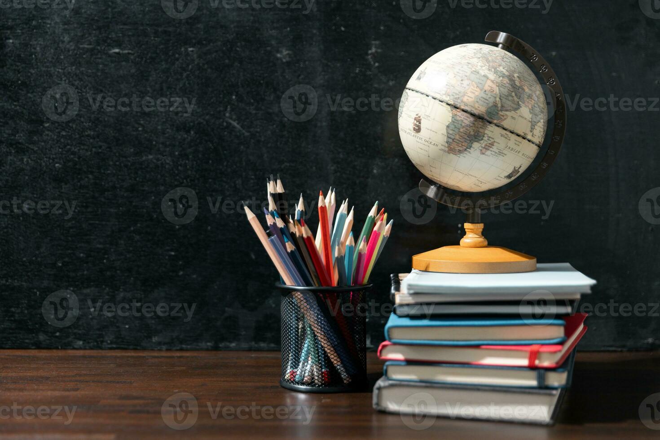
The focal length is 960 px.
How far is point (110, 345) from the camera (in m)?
1.198
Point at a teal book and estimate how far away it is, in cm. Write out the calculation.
Position in the image: (473, 330)
Endpoints: (385, 330), (563, 332)
Size in the image = √((563 − 385)² + (332 − 330)²) = 178 px
Real size ≈ 16.9 cm
Distance from the camera = focal length × real size ÷ size in the image = 960 × 16.9 ÷ 178 = 91.1 cm
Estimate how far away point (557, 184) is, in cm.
117.2
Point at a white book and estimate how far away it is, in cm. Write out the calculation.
Position in the image: (501, 282)
Endpoints: (401, 285), (595, 281)
Size in the image = √((595 − 401)² + (285 − 281)²) = 194 px
Real size ≈ 18.5 cm
Distance from the camera = focal length × real size ÷ size in the image = 960 × 18.5 ÷ 194 = 91.5 cm
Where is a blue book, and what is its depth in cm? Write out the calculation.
Position in the image: (480, 374)
Endpoints: (383, 371), (571, 376)
Size in the image = √((571 − 383)² + (376 − 371)²) = 188 px
Real size ≈ 17.8 cm
Distance from the camera = focal length × real size ÷ size in the image = 960 × 17.8 ÷ 188 = 90.9 cm
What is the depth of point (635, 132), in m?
1.166
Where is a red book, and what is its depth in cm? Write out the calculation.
Position in the image: (493, 351)
Endpoints: (380, 357), (578, 341)
Size in the image = √((578 − 380)² + (357 − 341)²) = 199 px
Real size ≈ 18.8 cm
Distance from the camera = focal length × real size ÷ size in the image = 960 × 18.8 ÷ 199 = 90.7 cm
